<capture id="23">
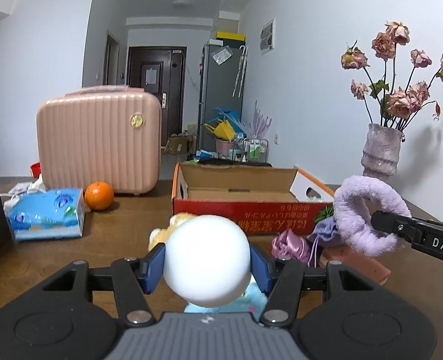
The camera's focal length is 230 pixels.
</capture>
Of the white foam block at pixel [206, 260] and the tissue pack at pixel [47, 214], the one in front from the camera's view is the white foam block.
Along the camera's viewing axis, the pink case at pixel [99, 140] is 46 centimetres out.
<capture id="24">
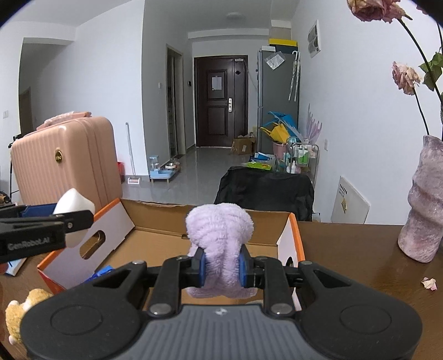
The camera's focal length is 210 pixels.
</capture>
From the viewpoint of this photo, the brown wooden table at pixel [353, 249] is 33 centimetres away.
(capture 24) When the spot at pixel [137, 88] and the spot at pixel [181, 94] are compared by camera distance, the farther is the spot at pixel [181, 94].
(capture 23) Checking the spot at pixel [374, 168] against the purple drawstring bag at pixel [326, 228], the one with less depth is the purple drawstring bag at pixel [326, 228].
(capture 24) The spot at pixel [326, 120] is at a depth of 145 centimetres.
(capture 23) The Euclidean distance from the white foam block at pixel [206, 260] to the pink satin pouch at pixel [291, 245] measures 20 centimetres.
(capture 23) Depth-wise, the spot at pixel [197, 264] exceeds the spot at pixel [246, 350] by 7 centimetres.
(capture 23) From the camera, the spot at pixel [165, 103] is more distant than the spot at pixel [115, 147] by 404 centimetres.
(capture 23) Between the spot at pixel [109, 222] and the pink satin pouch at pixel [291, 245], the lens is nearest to the pink satin pouch at pixel [291, 245].
